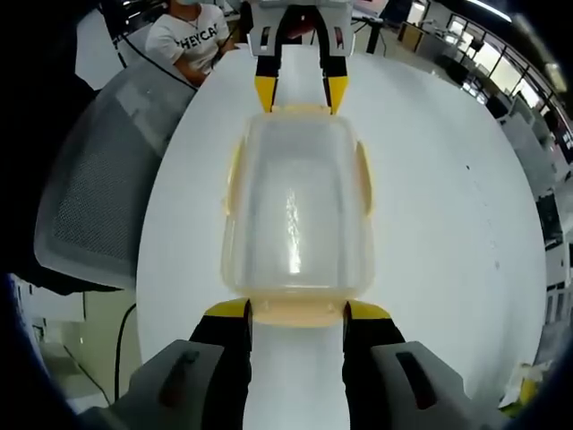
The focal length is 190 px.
Taking depth into account, the surface at (396, 119) and the surface at (397, 167) are 12.6 centimetres apart.
Taking depth into account, the surface at (216, 184) and the surface at (425, 329) are 33.6 centimetres apart.
Taking depth into account, the surface at (270, 329) and the surface at (181, 252) are 14.0 centimetres apart.
